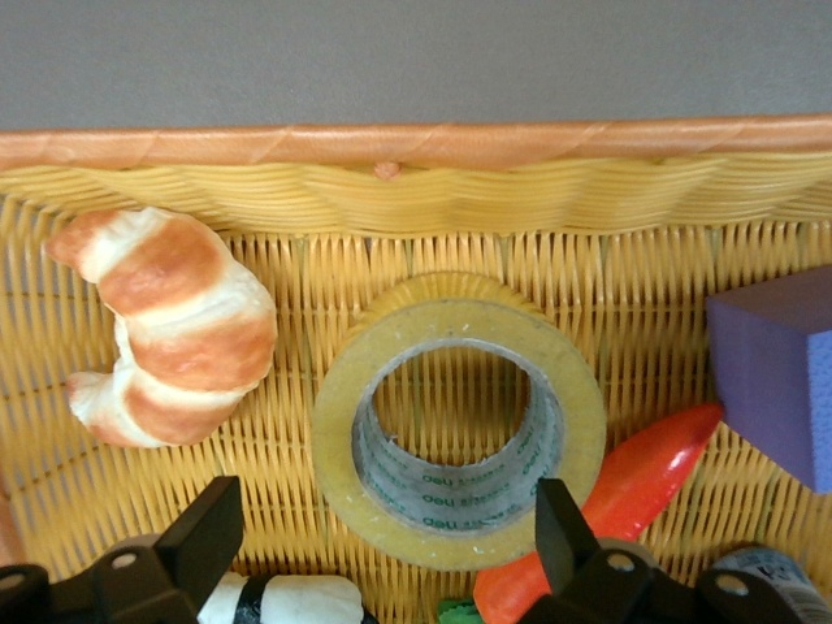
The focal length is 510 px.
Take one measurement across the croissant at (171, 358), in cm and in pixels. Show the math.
Physical span ≈ 9.3 cm
Edge pixels: (151, 208), (184, 444)
Apparent span = √((184 − 151)² + (444 − 208)²) = 238 px
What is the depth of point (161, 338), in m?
0.18
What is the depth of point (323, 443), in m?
0.19
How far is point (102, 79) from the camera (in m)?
0.21
